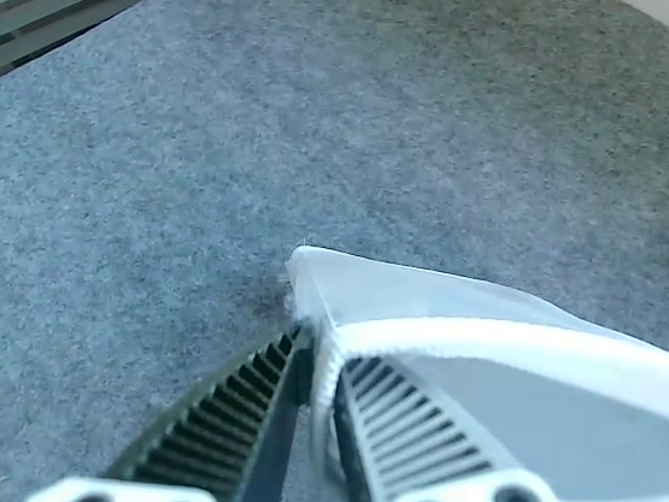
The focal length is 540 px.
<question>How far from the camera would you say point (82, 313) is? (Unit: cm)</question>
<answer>~30.6 centimetres.</answer>
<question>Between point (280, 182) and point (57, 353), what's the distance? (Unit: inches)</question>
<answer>~6.4 inches.</answer>
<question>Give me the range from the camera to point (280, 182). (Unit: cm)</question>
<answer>~35.4 centimetres.</answer>
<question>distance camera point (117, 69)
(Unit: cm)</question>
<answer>~40.2 centimetres.</answer>
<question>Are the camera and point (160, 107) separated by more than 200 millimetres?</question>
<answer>Yes.</answer>
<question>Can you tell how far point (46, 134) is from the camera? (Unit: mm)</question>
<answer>~370 millimetres.</answer>
